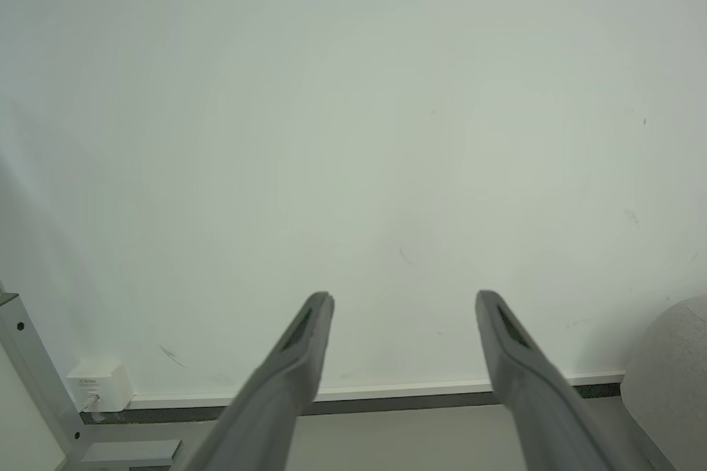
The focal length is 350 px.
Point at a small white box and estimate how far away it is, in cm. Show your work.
Location: (99, 384)
Opposite edges: (90, 359), (111, 411)
Apparent size = sqrt((111 - 90)^2 + (411 - 359)^2) = 56 px
True size: about 11.3 cm
Distance = focal length * true size / apparent size = 350 * 11.3 / 56 = 70.6 cm
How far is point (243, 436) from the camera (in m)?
0.063
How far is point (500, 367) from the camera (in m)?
0.086
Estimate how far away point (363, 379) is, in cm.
75.0
